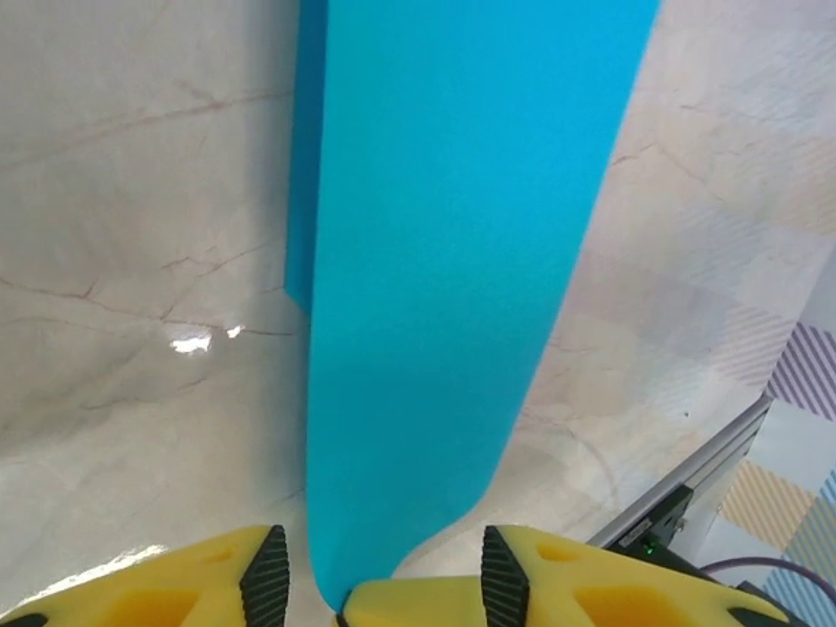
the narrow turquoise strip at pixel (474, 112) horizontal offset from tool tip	right: 2.2 cm
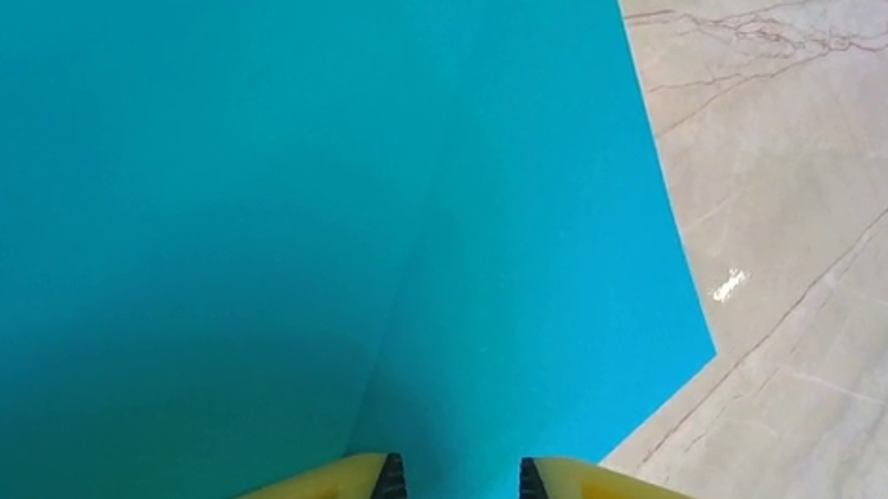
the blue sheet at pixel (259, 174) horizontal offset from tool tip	left: 2.1 cm
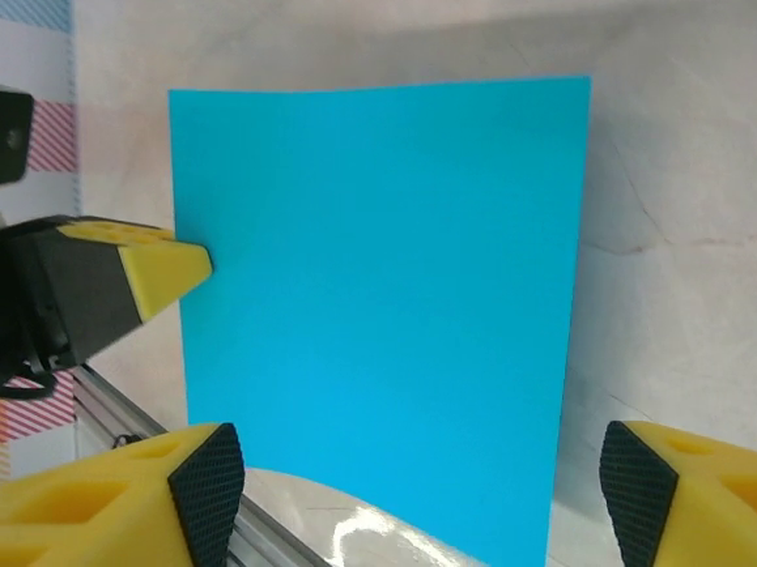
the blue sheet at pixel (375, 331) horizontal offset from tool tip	left: 1.8 cm
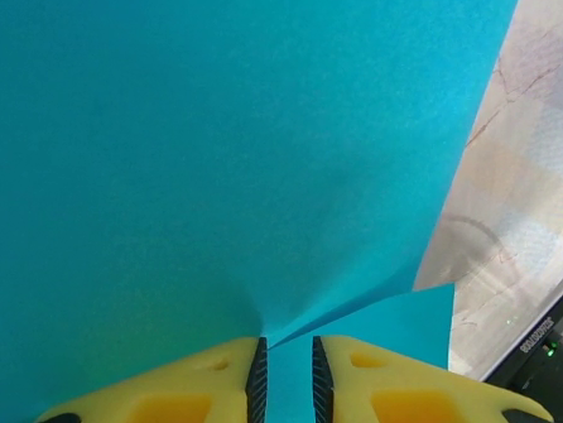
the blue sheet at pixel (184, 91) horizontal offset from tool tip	left: 1.1 cm
